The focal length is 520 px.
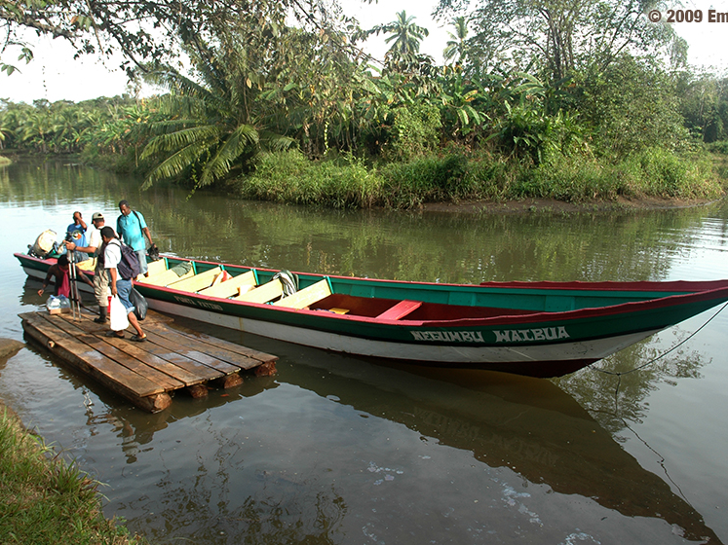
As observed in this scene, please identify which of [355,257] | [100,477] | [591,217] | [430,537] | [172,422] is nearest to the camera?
[430,537]

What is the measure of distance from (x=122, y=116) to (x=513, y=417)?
5297 centimetres

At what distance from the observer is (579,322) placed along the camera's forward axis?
441 centimetres

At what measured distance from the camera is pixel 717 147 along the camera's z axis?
38.9 m

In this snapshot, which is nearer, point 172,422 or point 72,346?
point 172,422

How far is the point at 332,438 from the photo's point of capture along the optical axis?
15.1 ft

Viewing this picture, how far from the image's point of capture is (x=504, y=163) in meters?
17.9

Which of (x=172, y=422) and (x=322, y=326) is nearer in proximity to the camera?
(x=172, y=422)

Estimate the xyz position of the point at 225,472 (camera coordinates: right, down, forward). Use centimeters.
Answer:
(-108, 157, 411)

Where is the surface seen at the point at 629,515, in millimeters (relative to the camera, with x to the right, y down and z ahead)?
(1863, 1708, 3570)

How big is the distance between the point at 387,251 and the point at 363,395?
6788mm

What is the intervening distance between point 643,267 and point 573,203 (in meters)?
7.66

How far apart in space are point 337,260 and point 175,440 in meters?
6.85

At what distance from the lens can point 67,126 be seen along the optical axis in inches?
2227

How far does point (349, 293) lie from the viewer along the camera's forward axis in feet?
23.2

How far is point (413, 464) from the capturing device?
4199 millimetres

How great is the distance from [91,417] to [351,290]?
3.36 m

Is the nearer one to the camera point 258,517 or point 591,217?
point 258,517

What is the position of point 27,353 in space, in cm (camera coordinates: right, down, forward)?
(-422, 102, 668)

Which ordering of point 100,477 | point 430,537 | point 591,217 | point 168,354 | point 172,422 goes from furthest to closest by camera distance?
point 591,217 > point 168,354 > point 172,422 > point 100,477 > point 430,537

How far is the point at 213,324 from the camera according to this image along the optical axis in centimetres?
729

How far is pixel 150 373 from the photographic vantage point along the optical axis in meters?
5.37

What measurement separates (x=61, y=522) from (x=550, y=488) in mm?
3230
